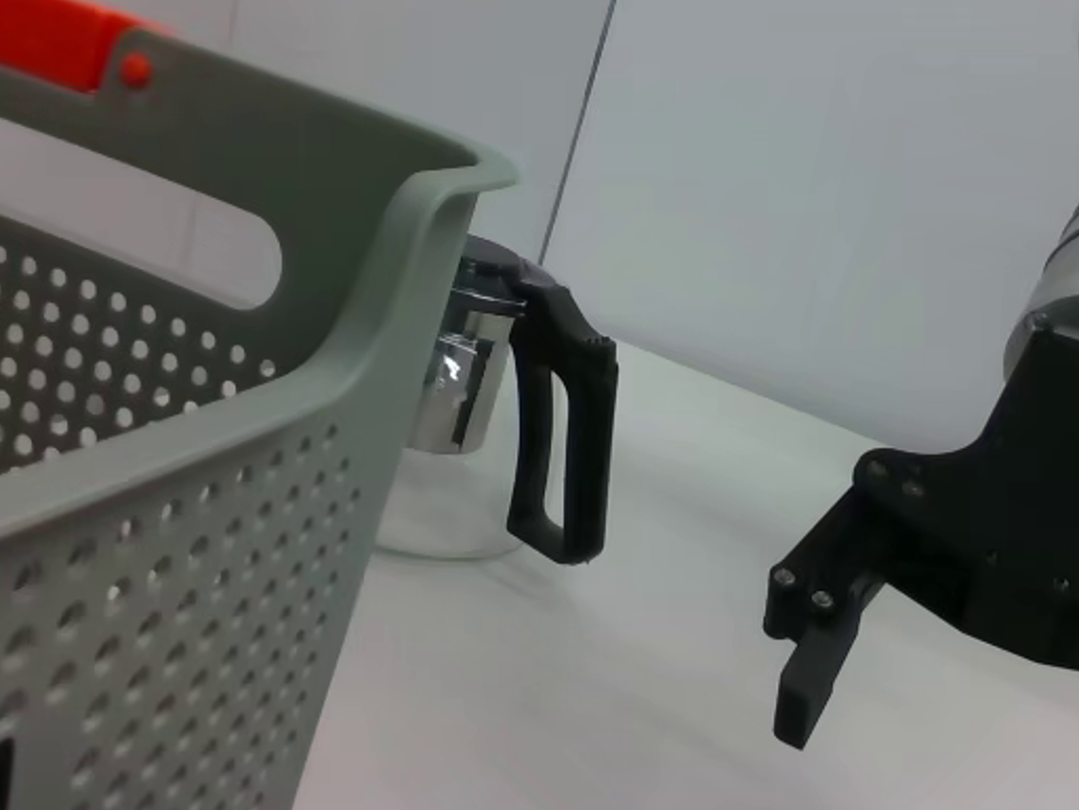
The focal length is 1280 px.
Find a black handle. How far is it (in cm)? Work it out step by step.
Pixel: (556, 343)
Edge pixels: (560, 562), (566, 289)
Size in the image = sqrt((566 - 560)^2 + (562 - 289)^2) = 273 px
Physical size ≈ 10.8 cm
Depth = focal length * physical size / size in the image = 1280 * 10.8 / 273 = 50.6 cm
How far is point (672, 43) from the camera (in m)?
0.87
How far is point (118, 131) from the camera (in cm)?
34.1
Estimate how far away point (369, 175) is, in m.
0.32
